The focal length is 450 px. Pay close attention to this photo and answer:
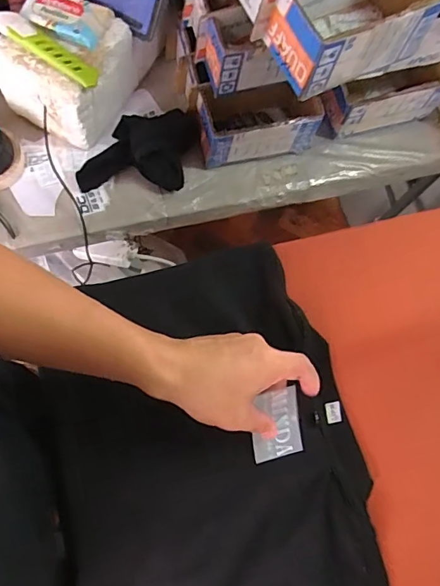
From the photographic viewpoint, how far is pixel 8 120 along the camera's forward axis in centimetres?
66.2

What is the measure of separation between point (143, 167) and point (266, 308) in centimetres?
29.1

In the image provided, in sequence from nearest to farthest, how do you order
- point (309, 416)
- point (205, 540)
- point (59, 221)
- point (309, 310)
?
point (205, 540) < point (309, 416) < point (309, 310) < point (59, 221)

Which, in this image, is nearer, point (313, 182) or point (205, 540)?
point (205, 540)

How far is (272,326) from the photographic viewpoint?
46.7 cm

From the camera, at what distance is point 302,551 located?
1.300 ft

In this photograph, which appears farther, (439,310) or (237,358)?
(439,310)

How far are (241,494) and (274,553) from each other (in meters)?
0.05

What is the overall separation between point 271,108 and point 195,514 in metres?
0.59

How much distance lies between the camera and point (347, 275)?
505 millimetres

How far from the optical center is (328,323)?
490 millimetres

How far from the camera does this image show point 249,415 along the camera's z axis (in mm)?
371

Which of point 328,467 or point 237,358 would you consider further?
point 328,467

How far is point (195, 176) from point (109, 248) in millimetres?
171

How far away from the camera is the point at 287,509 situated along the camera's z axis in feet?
1.34

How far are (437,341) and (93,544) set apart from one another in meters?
0.40

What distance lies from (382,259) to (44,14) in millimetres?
512

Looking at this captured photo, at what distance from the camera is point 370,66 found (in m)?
0.55

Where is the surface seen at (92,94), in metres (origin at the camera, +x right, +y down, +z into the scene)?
(-0.168, -0.256, 0.586)

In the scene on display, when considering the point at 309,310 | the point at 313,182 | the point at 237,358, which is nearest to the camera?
the point at 237,358

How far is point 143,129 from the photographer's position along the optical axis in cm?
64.5

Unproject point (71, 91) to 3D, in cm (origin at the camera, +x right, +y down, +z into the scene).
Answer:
(-18.7, -25.1, 56.3)

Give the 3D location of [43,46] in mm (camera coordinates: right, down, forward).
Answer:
(-221, -304, 557)
